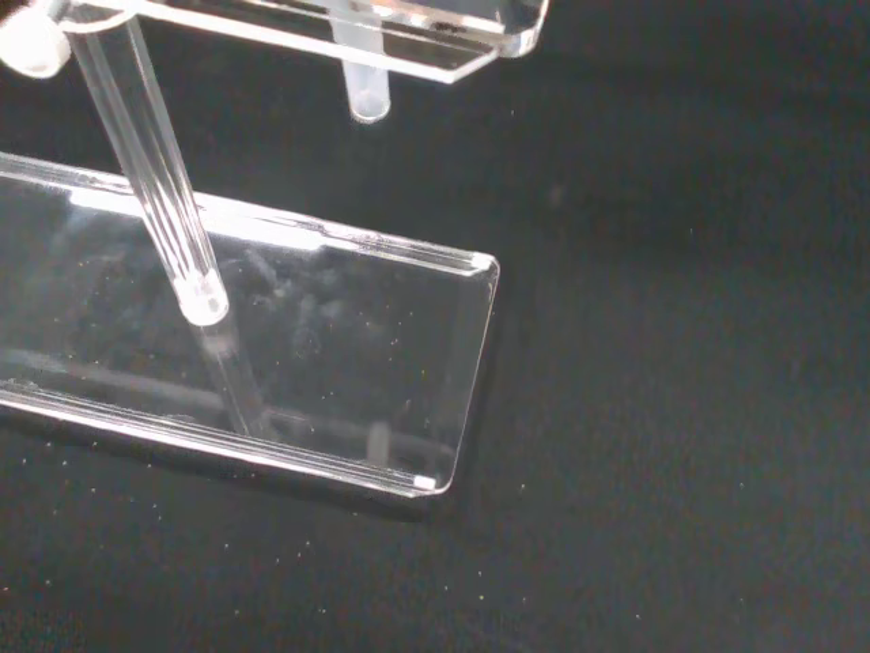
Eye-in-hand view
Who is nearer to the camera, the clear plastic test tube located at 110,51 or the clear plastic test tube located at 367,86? the clear plastic test tube located at 110,51
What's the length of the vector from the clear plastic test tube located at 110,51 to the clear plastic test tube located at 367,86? 17.9 cm
